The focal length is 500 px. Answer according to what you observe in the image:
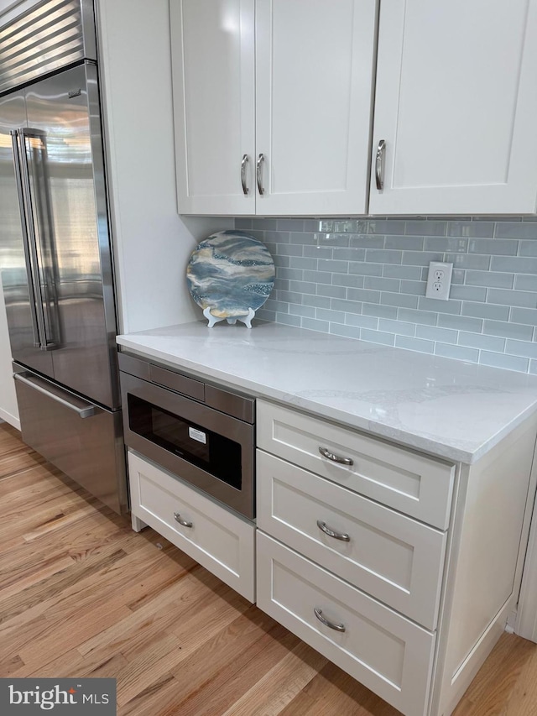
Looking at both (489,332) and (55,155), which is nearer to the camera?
(489,332)

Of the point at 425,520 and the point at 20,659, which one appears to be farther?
the point at 20,659

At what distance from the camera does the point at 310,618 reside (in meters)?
1.47

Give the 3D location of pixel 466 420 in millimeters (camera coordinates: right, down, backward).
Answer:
(456, 145, -1154)

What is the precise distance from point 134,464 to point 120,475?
0.11 meters

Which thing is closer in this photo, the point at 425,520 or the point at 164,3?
the point at 425,520

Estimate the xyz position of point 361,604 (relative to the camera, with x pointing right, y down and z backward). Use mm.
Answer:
(241, 641, -1300)

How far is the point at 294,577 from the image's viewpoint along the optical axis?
4.88ft

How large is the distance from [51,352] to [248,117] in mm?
1394

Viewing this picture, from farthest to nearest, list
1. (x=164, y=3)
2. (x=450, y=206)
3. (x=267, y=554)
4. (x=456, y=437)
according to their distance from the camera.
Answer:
(x=164, y=3) → (x=267, y=554) → (x=450, y=206) → (x=456, y=437)

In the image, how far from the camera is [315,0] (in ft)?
4.72

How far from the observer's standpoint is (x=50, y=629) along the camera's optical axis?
1.70 metres

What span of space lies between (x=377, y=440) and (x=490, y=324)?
66 centimetres

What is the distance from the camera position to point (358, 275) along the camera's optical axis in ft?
6.16

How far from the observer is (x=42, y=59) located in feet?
6.30

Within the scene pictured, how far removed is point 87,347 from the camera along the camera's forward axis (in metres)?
2.07

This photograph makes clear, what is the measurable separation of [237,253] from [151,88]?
0.68 meters

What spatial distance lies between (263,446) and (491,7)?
4.03 ft

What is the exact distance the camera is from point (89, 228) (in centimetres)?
188

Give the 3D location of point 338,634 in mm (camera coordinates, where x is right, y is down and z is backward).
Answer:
(195, 771, -1392)

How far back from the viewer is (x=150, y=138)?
6.23 ft

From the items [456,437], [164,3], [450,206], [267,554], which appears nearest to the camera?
[456,437]

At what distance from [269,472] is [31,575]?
1.17m
